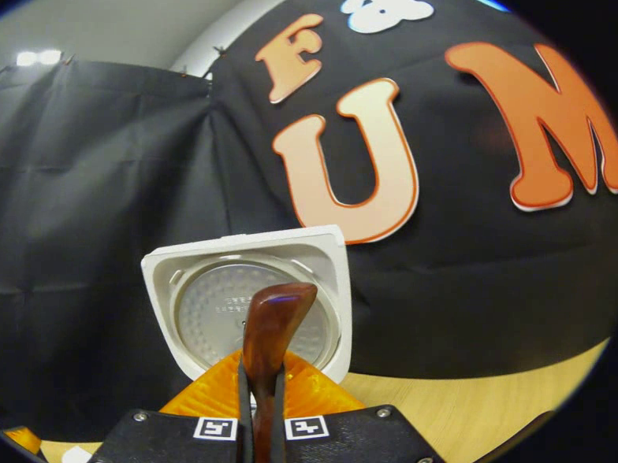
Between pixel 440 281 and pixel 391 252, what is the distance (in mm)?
99

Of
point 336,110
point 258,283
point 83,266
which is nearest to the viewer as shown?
point 258,283

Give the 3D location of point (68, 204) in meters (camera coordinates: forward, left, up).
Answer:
(0.454, 0.655, 0.094)

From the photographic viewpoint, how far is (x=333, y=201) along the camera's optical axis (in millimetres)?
443

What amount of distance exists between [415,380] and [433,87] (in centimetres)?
60.0

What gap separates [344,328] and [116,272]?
669 mm

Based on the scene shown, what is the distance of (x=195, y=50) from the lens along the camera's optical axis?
841 millimetres

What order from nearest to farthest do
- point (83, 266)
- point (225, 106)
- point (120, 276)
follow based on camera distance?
point (83, 266) < point (120, 276) < point (225, 106)

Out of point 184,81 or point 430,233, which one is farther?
point 184,81

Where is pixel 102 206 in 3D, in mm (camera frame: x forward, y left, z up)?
(532, 576, 86)

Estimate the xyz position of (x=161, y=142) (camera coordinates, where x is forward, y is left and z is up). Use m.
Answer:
(0.673, 0.468, 0.339)

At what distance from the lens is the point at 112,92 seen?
551mm

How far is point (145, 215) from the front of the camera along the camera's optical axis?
629mm

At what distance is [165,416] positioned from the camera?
5.1 centimetres

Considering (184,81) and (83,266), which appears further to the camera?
(184,81)

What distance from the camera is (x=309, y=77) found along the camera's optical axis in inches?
18.11

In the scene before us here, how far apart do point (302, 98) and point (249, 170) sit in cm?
25.9

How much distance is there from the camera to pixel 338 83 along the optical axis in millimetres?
415

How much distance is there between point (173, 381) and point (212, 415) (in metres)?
0.87

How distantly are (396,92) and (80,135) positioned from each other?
2.811 ft

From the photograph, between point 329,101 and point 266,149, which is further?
point 266,149

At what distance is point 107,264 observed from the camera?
1.760 ft

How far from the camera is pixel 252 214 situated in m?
0.62
